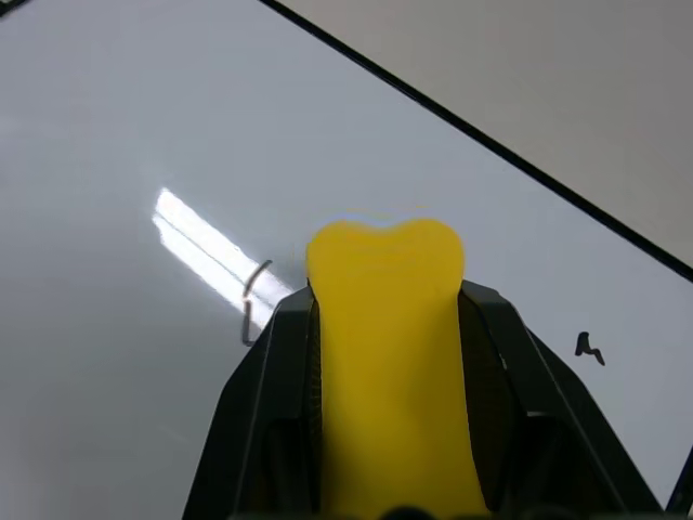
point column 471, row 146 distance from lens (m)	0.160
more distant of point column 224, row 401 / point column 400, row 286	point column 400, row 286
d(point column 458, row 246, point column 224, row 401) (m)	0.056
